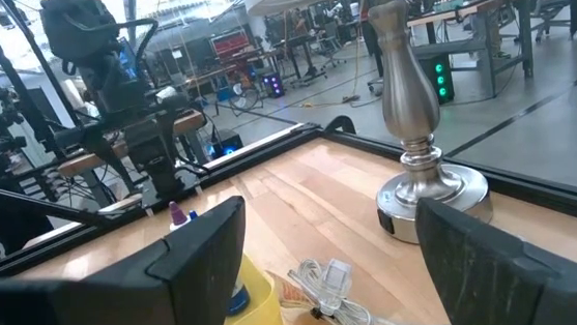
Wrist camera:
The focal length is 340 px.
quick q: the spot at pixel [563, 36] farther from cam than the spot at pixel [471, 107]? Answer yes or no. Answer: yes
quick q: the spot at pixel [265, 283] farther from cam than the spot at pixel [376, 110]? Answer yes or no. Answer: no
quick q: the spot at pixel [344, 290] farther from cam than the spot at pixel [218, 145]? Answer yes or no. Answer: no
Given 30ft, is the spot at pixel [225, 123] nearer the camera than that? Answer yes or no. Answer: yes
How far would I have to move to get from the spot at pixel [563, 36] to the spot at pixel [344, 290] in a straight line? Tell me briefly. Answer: The spot at pixel [563, 36] and the spot at pixel [344, 290] sit about 16.6ft from each other.
